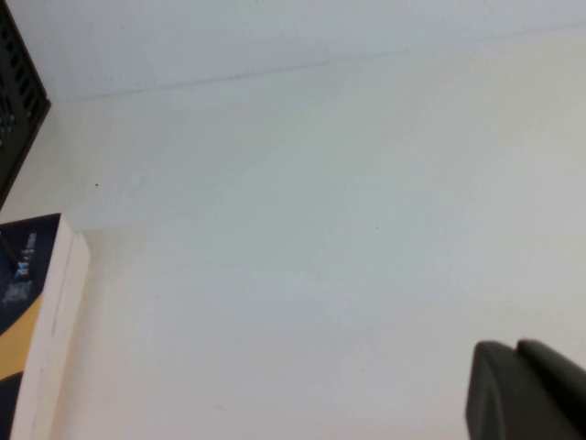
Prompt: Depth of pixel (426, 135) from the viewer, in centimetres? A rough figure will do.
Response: 46 centimetres.

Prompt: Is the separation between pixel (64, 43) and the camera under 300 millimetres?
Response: No.

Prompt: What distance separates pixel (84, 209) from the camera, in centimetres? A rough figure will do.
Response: 44 centimetres.

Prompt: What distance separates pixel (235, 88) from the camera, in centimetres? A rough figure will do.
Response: 56 centimetres.

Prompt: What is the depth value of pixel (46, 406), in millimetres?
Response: 283 millimetres.

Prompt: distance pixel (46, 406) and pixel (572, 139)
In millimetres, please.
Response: 400 millimetres.

